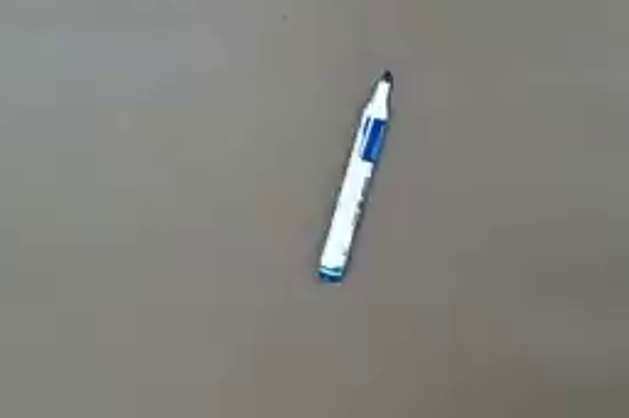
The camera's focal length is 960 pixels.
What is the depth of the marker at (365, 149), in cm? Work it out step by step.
Actual size ≈ 13.7 cm
Opposite edges: (328, 280), (388, 72)
Size in pixels = √((388 − 328)² + (280 − 72)²) = 216 px
Depth = focal length × actual size ÷ size in pixels = 960 × 13.7 ÷ 216 = 60.9 cm
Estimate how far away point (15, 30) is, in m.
0.61
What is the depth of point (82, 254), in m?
0.62
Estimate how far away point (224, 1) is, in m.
0.60
